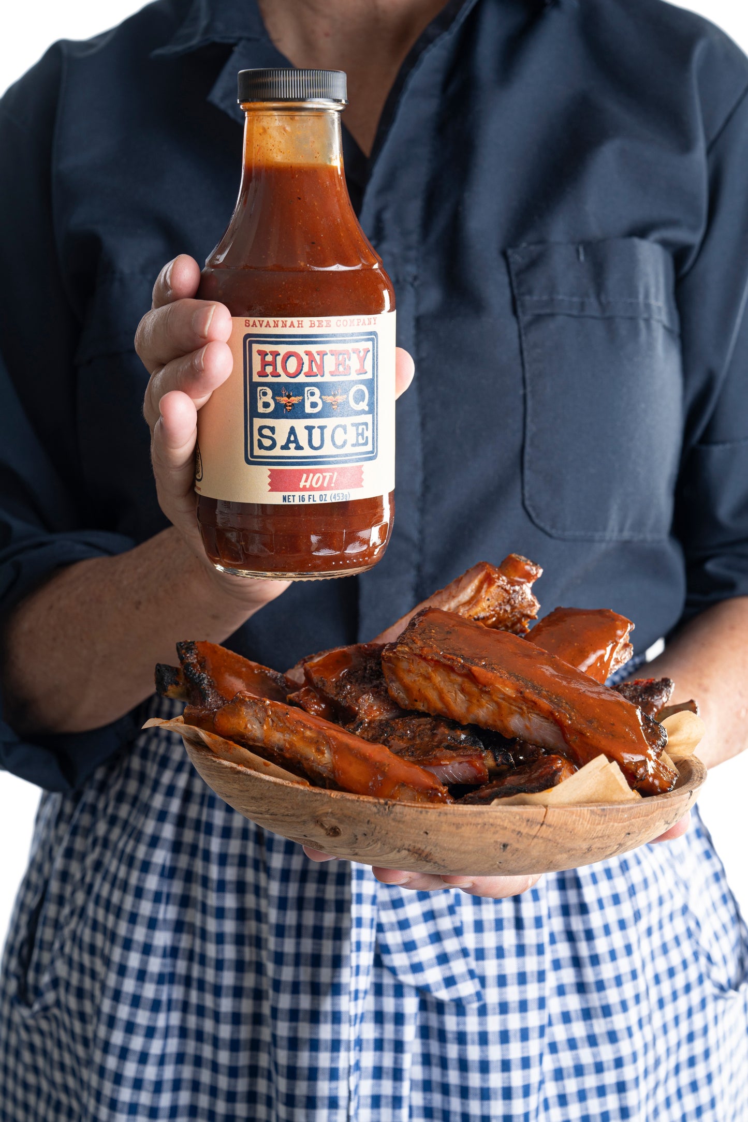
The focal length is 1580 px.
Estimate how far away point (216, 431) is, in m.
0.62
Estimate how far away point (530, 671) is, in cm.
61.1
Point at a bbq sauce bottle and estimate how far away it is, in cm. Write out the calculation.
Location: (298, 352)
Edge pixels: (294, 70), (298, 577)
Apparent size = sqrt((298 - 294)^2 + (577 - 70)^2) = 507 px
True size: about 19.8 cm
Distance from the camera = focal length * true size / apparent size = 1580 * 19.8 / 507 = 61.7 cm
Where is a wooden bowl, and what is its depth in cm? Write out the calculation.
Location: (445, 826)
Edge pixels: (203, 777), (670, 826)
Apparent size = sqrt((670 - 203)^2 + (826 - 777)^2) = 470 px
True size: about 16.9 cm
Distance from the camera = focal length * true size / apparent size = 1580 * 16.9 / 470 = 56.8 cm
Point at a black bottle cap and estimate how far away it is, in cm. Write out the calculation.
Location: (292, 85)
Edge pixels: (238, 84), (346, 87)
Apparent size = sqrt((346 - 238)^2 + (87 - 84)^2) = 108 px
True size: about 4.1 cm
Distance from the camera = focal length * true size / apparent size = 1580 * 4.1 / 108 = 60.0 cm
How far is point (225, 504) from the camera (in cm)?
62.8
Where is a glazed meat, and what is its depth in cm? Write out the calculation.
Location: (522, 696)
Edge pixels: (392, 644), (676, 777)
Apparent size = sqrt((676 - 392)^2 + (777 - 644)^2) = 314 px
True size: about 12.1 cm
Distance from the camera = focal length * true size / apparent size = 1580 * 12.1 / 314 = 60.9 cm
